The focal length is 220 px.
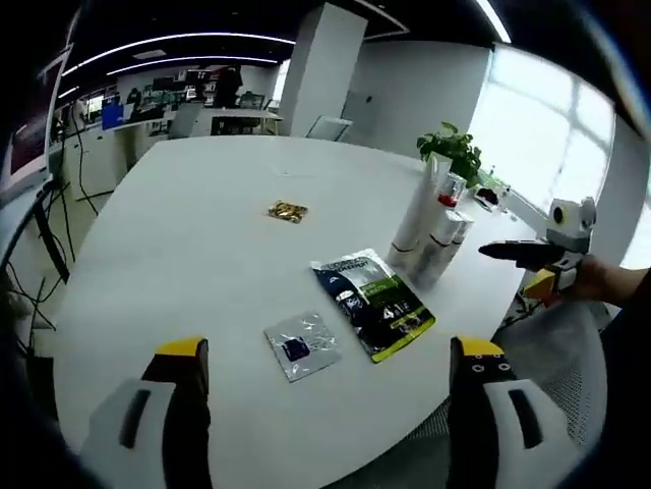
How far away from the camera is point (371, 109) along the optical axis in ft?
9.661

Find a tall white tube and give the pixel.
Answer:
[418, 212]

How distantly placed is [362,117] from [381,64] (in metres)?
1.063

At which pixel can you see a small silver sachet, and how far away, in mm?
(300, 345), 200 mm

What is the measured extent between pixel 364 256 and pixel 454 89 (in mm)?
2905

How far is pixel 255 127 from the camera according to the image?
9.925 ft

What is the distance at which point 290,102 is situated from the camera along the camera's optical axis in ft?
8.056

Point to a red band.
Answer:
(446, 200)

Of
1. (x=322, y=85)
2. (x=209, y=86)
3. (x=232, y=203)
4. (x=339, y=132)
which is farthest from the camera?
(x=209, y=86)

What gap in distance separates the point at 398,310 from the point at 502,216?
1.275 m

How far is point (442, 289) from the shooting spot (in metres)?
0.322

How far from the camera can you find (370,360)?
0.663 feet

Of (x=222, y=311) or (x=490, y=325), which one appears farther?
(x=490, y=325)

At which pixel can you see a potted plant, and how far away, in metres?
(455, 152), 0.832 metres

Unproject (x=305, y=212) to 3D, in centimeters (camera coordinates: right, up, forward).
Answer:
(-4.9, 6.1, 41.6)

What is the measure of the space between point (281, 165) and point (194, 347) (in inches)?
24.14

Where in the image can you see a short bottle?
[437,260]

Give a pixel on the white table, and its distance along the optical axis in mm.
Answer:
(192, 234), 289 mm

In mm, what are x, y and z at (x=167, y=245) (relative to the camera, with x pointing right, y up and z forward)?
(-246, -2, 256)

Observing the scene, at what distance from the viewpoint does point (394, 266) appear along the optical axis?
342 mm

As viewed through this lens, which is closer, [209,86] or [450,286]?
[450,286]

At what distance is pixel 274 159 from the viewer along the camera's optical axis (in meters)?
0.658

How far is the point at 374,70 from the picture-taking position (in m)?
2.678
